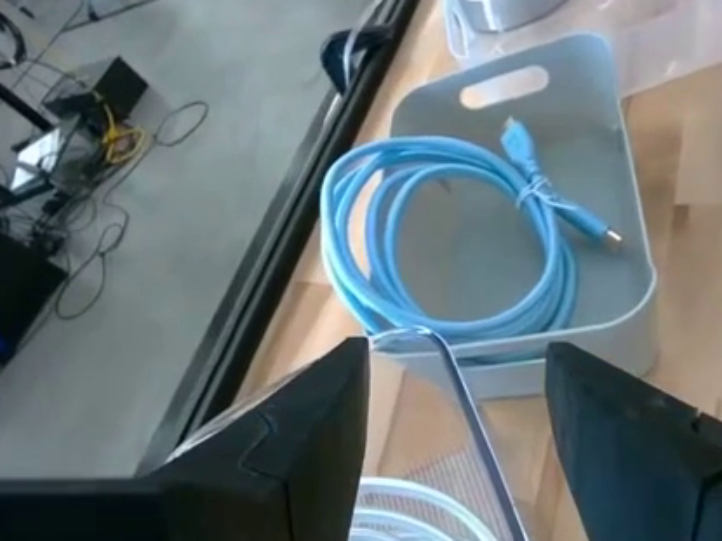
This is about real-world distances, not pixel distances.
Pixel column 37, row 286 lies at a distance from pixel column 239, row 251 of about 1.03 metres.
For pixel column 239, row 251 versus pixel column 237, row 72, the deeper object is pixel column 237, row 72.
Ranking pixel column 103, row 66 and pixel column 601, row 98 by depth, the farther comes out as pixel column 103, row 66.
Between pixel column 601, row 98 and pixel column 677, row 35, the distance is 0.10 metres.
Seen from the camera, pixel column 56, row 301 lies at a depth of 2.53 metres.
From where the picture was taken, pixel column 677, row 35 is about 0.38 metres away.
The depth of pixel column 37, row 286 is 2.52 metres.
